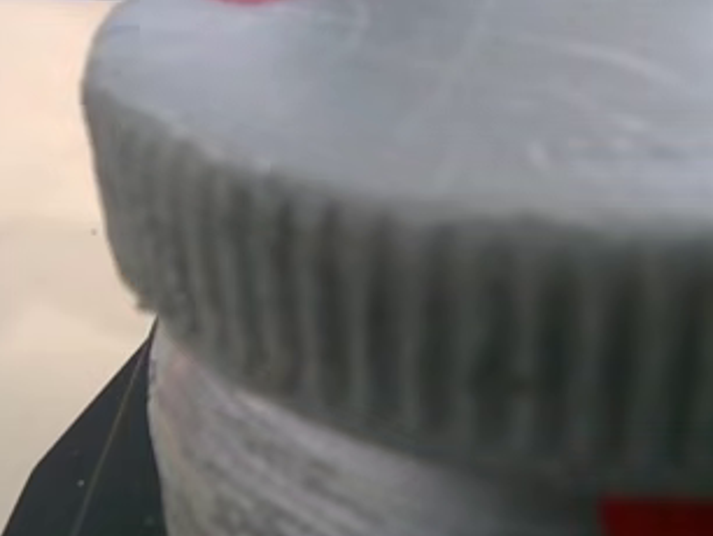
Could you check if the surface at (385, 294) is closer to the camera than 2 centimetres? Nope
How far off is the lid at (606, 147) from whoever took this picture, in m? 0.052
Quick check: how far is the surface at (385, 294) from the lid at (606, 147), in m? 0.015
